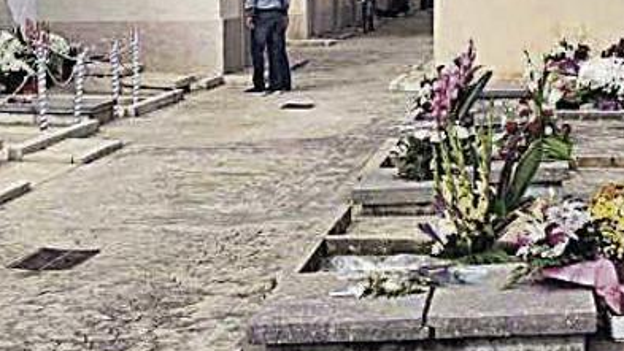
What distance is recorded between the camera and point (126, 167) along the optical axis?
13447 mm

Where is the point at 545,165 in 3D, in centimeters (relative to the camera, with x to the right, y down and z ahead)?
(146, -6, 1050)

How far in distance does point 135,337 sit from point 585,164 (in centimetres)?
481

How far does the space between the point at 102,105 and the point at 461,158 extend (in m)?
9.26

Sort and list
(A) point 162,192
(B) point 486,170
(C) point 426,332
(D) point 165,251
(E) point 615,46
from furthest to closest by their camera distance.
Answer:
1. (E) point 615,46
2. (A) point 162,192
3. (D) point 165,251
4. (B) point 486,170
5. (C) point 426,332

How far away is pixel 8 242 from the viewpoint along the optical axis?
9.99 metres

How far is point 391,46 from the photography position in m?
29.9

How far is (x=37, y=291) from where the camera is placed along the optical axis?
8518 mm

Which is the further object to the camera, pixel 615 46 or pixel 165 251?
pixel 615 46

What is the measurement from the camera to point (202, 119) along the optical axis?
1705cm

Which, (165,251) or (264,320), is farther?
(165,251)

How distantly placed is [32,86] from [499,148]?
30.1ft

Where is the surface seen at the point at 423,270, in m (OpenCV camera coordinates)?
(0.47, 0.41, 7.13)

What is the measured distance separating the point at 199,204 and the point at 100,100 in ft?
18.4

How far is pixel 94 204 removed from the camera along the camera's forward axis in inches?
454

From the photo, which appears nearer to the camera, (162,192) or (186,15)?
(162,192)

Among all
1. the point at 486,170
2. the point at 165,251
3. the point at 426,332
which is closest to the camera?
the point at 426,332

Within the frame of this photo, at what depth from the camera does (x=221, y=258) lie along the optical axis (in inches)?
370

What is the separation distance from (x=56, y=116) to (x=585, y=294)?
9.88 metres

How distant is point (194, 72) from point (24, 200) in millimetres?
9885

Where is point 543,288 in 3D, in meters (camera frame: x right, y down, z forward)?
(0.92, 0.45, 6.63)

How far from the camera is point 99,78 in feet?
64.5

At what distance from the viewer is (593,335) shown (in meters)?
6.34
